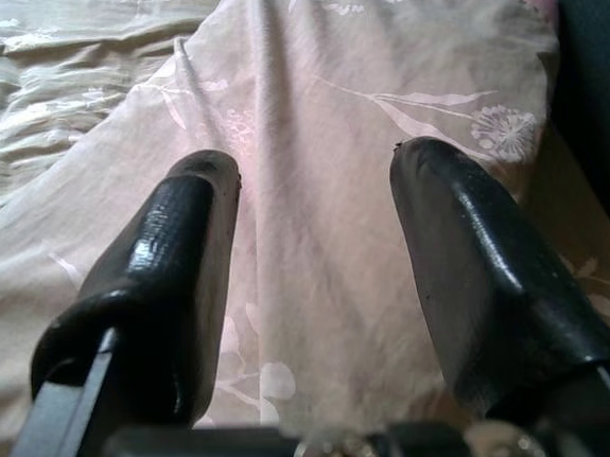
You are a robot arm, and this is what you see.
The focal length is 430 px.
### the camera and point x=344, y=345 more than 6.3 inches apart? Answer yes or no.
yes

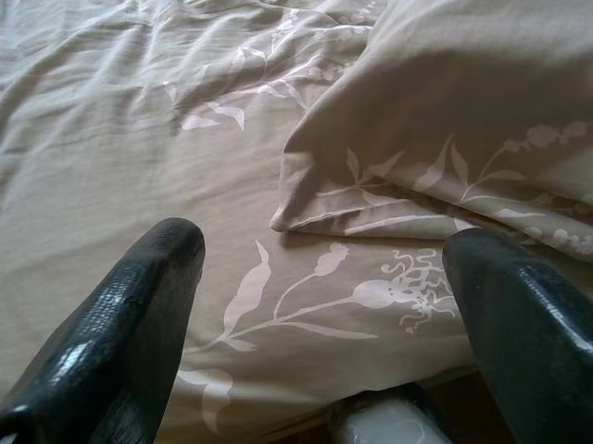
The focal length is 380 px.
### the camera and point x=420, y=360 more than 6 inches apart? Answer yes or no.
yes

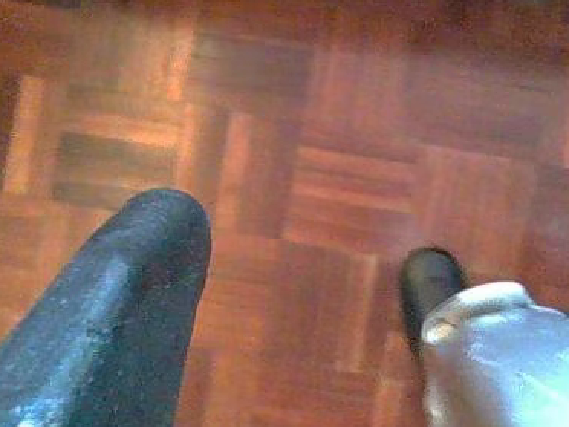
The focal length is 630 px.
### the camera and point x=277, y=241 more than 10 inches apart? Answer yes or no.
yes

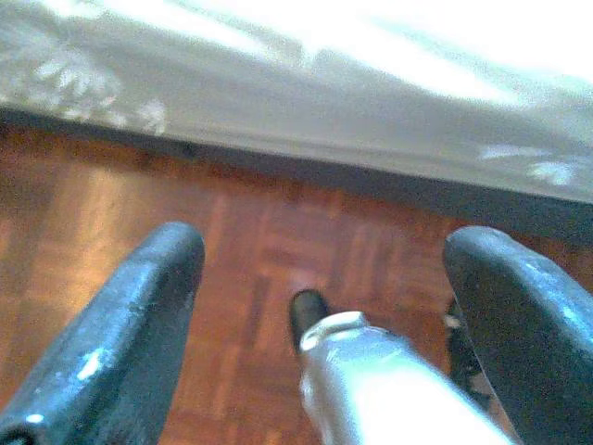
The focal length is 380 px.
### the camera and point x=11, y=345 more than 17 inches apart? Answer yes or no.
yes

